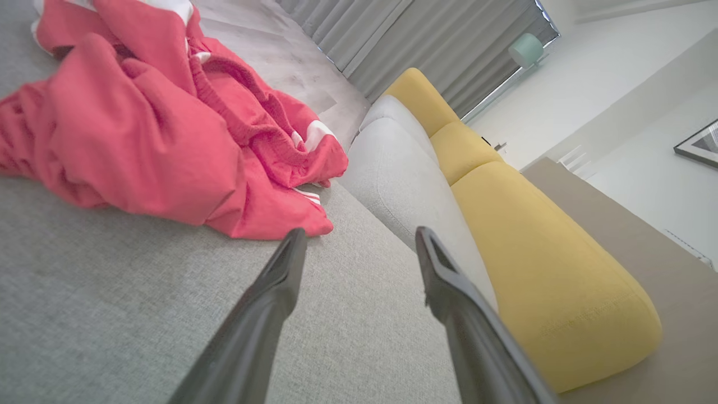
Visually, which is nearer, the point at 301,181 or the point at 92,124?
the point at 92,124

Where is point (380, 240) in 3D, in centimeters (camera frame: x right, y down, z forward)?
(3.1, 3.7, 39.2)

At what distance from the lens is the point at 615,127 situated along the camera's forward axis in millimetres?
1630

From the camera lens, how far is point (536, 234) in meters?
0.972

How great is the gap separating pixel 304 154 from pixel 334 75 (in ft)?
9.626

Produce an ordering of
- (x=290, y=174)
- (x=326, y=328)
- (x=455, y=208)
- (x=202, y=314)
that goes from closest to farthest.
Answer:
(x=202, y=314), (x=326, y=328), (x=290, y=174), (x=455, y=208)

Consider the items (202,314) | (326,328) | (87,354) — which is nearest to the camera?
(87,354)

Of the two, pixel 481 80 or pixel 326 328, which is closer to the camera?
pixel 326 328

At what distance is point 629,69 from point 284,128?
95.98 inches

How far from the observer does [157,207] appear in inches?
5.35

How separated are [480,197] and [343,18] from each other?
283.7 centimetres

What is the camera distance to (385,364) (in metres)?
0.243

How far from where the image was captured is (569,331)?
715mm

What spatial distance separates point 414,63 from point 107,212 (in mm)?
3671

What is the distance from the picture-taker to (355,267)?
300 mm

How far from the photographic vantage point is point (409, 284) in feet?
1.207

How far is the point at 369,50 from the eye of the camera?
3.170 metres

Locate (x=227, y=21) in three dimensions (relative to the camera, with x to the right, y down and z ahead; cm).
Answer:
(-77.9, -114.5, 158.3)

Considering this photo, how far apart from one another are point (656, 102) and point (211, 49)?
2.367 m

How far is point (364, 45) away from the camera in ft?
10.410

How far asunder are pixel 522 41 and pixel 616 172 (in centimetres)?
180.4

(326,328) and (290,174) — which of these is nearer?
(326,328)

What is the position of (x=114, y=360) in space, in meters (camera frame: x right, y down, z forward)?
(-0.114, 0.068, 0.121)
